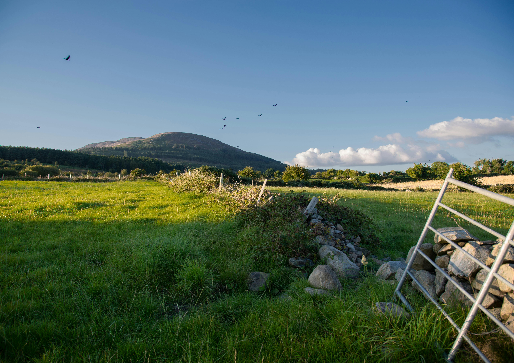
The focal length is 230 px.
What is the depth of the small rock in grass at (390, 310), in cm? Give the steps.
Opposite edges: (376, 306), (409, 314)
Physical size ~ 37.2 cm
Size in the image = sqrt((409 - 376)**2 + (314 - 306)**2) = 34 px
Distance from the camera = focal length * physical size / size in the image = 230 * 37.2 / 34 = 251.6 cm
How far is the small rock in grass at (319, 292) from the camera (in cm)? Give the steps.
Opposite edges: (304, 290), (330, 294)
Physical size ~ 36.7 cm
Size in the image = sqrt((330 - 304)**2 + (294 - 290)**2) = 26 px
Distance from the camera = focal length * physical size / size in the image = 230 * 36.7 / 26 = 324.7 cm
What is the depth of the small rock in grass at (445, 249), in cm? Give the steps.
Opposite edges: (433, 249), (455, 248)
Physical size ~ 27.8 cm
Size in the image = sqrt((455 - 433)**2 + (249 - 248)**2) = 22 px
Distance from the camera = focal length * physical size / size in the image = 230 * 27.8 / 22 = 290.6 cm
